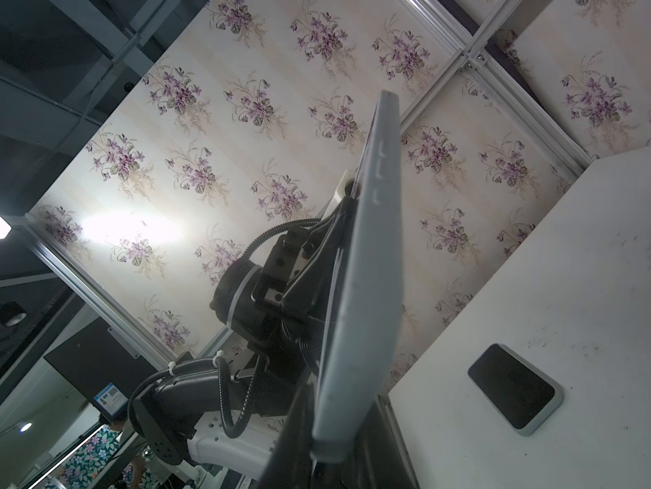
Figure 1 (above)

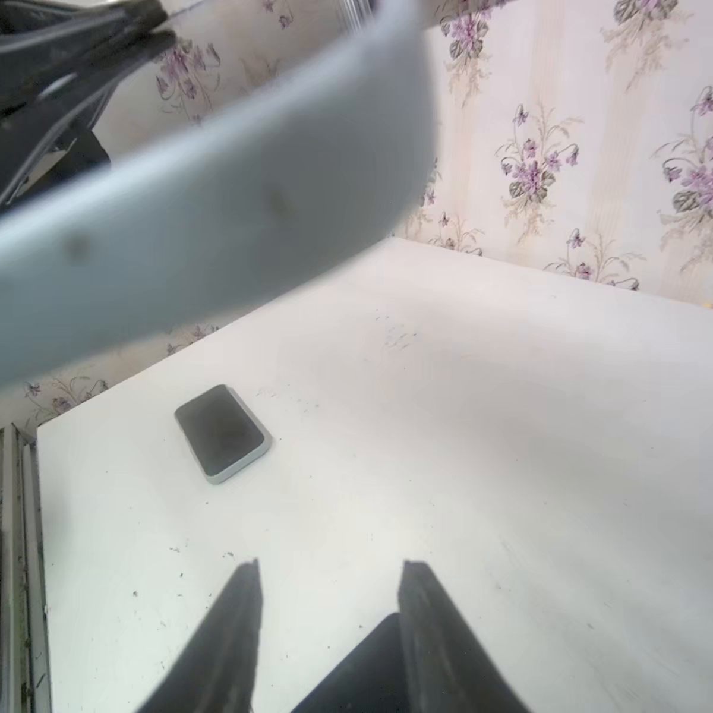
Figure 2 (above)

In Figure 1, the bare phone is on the right.
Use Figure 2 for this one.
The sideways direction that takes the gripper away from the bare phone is right.
